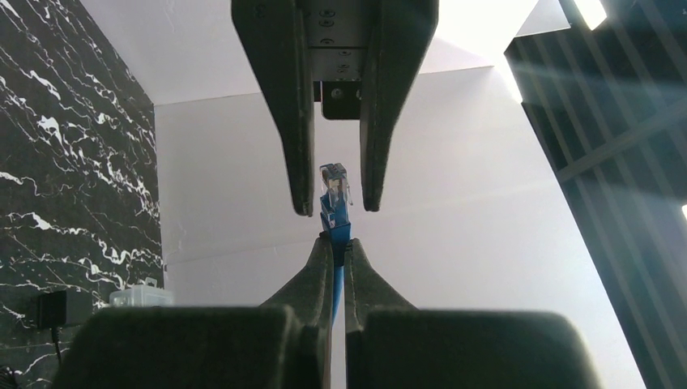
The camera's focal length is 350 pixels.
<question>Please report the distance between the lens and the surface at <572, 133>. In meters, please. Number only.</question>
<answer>3.236</answer>
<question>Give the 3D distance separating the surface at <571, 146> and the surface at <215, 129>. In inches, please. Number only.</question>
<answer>136.4</answer>
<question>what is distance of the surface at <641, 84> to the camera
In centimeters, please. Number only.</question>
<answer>259.7</answer>
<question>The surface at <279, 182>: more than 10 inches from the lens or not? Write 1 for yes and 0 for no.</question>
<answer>1</answer>
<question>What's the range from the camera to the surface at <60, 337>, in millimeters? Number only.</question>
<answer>375</answer>
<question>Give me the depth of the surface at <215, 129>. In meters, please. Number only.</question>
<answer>0.835</answer>
